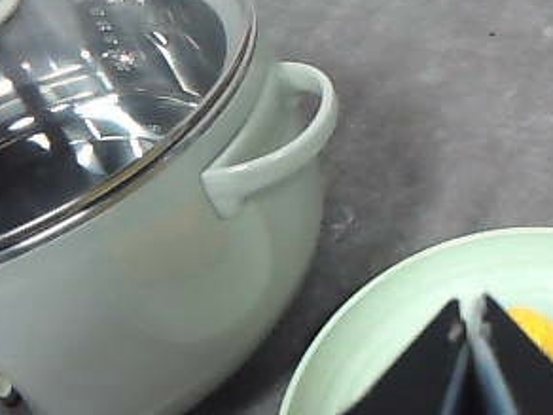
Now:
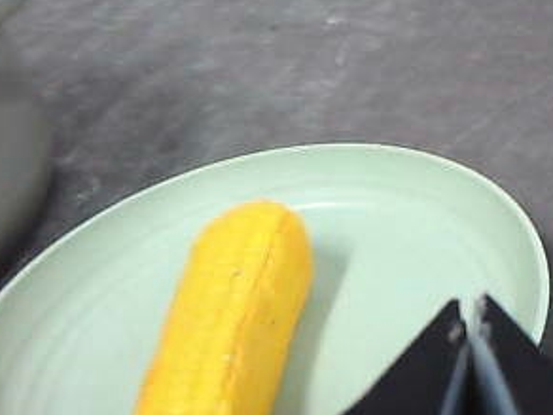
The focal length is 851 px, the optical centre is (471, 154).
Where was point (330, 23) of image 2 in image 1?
[548, 36]
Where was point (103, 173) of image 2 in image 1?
[354, 202]
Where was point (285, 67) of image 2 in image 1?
[507, 91]
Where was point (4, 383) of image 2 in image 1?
out of view
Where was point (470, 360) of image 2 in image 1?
on the gripper
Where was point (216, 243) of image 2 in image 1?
hidden
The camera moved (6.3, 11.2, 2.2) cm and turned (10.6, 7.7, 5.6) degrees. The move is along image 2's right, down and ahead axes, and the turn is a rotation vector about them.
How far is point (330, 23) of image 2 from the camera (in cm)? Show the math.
Same point in image 1: (548, 36)
Lens distortion: small
With the camera's turn undone = (548, 36) rotated by (-10.6, -7.7, -5.6) degrees = (429, 193)
Disparity in y = 193 - 23 = 170 px
Pixels from centre = 193 - 154 = 39 px
Depth = (focal length · move down - pixels from centre · move ahead) / disparity = (851 · 11.2 - 39 · 2.2) / 170 = (9531.2 - 85.8) / 170 = 9445.4 / 170 = 55.6 cm
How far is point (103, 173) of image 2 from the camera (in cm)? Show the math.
Same point in image 1: (354, 202)
Lens distortion: small
With the camera's turn undone = (354, 202) rotated by (-10.6, -7.7, -5.6) degrees = (243, 385)
Disparity in y = 385 - 173 = 212 px
Pixels from centre = 385 - 154 = 231 px
Depth = (focal length · move down - pixels from centre · move ahead) / disparity = (851 · 11.2 - 231 · 2.2) / 212 = (9531.2 - 508.2) / 212 = 9023 / 212 = 42.6 cm
